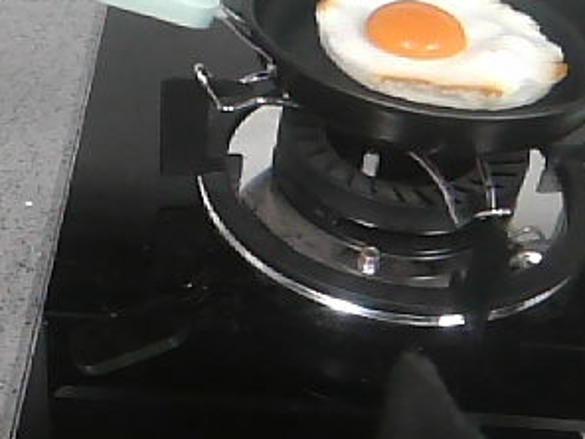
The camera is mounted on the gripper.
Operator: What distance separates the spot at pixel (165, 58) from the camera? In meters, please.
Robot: 0.522 m
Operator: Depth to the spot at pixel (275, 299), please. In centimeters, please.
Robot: 39.3 cm
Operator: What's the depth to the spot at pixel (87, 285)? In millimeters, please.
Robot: 386 mm
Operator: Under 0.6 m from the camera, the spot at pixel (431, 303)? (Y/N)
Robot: Y
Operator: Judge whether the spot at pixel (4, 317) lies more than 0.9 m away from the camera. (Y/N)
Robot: N
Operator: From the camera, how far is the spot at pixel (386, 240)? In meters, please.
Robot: 0.404 m
